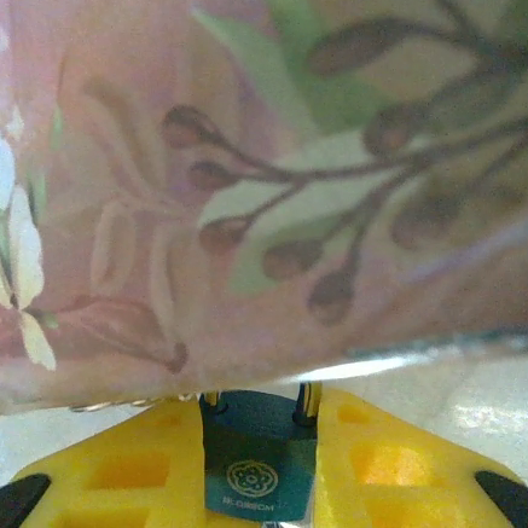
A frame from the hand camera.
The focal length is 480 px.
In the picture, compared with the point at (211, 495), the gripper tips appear higher.
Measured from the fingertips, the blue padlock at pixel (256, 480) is 1.5 centimetres away.
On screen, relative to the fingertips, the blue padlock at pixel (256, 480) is lower.
